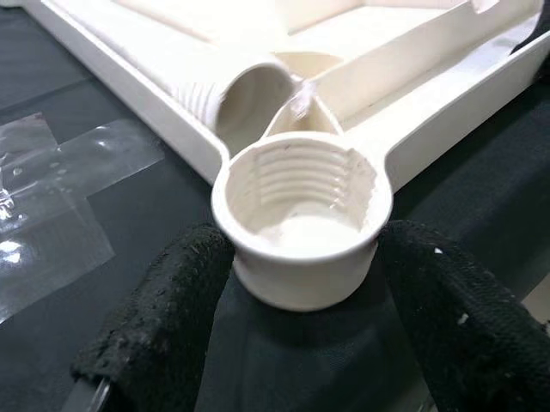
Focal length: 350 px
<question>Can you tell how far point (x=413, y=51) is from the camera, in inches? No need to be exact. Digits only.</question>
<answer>8</answer>
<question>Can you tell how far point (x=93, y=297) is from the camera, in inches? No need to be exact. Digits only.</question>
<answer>5</answer>
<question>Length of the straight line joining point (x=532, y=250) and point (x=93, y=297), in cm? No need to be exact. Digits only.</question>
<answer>18</answer>
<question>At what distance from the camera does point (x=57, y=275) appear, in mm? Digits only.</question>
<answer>148</answer>
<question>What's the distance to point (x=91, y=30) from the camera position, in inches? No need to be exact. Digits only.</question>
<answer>9</answer>
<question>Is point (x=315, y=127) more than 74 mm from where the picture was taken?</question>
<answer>yes</answer>
